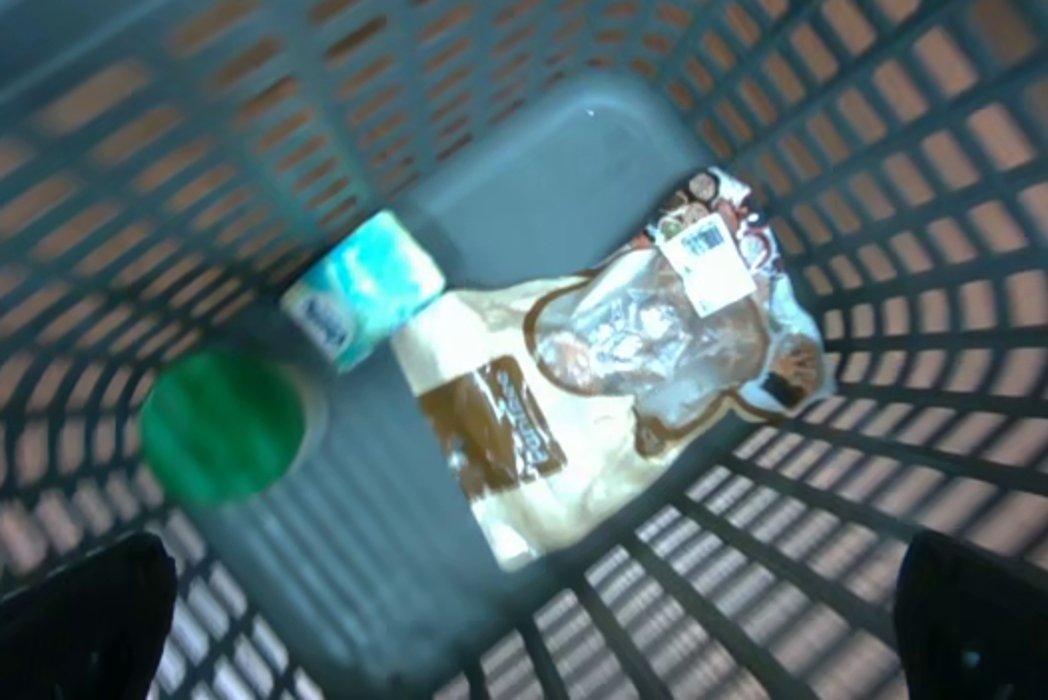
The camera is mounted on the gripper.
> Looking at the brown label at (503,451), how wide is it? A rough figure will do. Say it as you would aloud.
fifty-eight millimetres
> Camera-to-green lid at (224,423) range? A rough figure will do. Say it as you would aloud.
two hundred seventy-six millimetres
